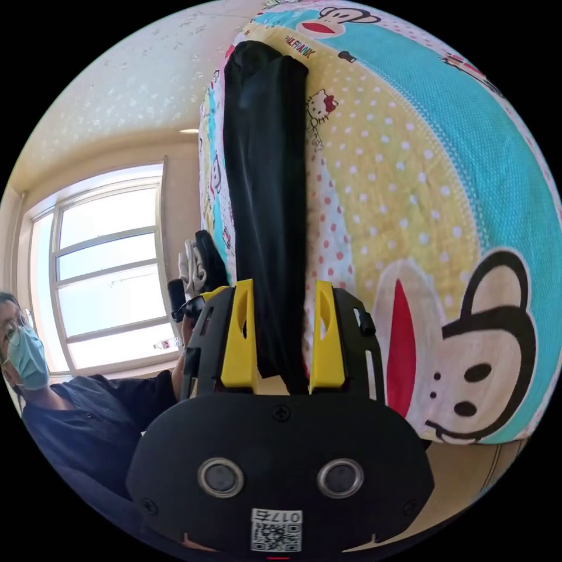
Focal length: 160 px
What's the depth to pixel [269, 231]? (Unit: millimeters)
172 mm
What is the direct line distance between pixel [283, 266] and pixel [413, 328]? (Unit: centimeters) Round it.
12 cm
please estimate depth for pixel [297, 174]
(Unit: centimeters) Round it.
13 cm
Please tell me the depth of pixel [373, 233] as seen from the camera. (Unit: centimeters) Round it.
9 cm
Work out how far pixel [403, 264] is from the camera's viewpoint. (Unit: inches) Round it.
3 in
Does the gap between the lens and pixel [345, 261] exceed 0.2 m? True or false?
false
